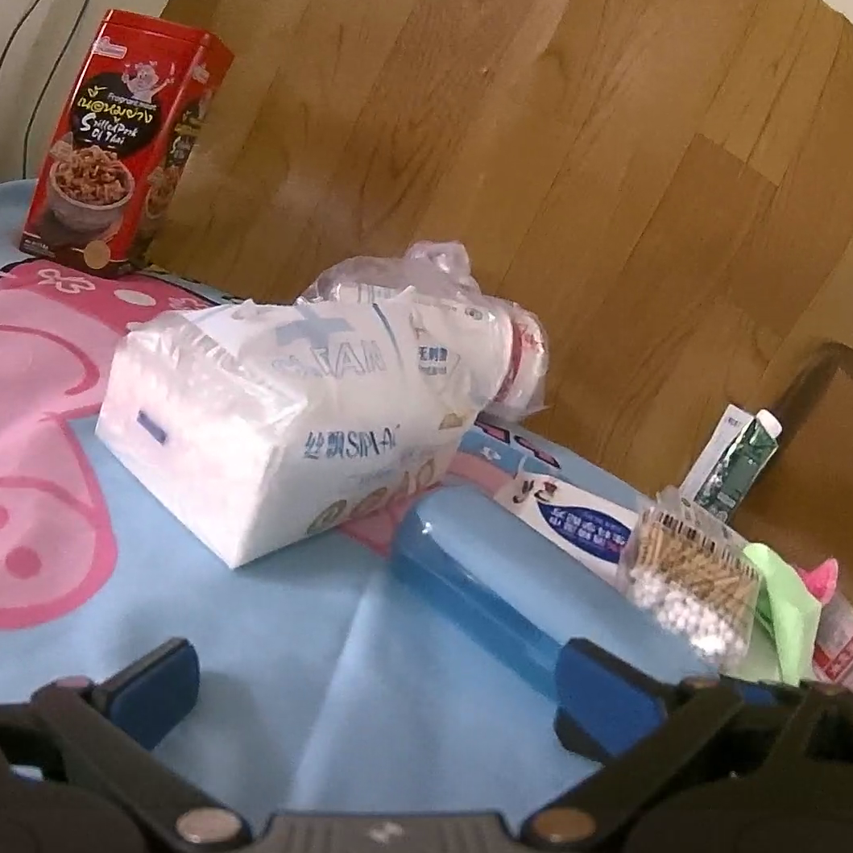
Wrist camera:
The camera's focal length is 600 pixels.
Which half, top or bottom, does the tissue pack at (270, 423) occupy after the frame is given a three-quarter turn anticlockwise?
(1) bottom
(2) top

2

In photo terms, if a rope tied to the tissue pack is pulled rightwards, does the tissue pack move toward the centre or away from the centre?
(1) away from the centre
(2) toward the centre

2

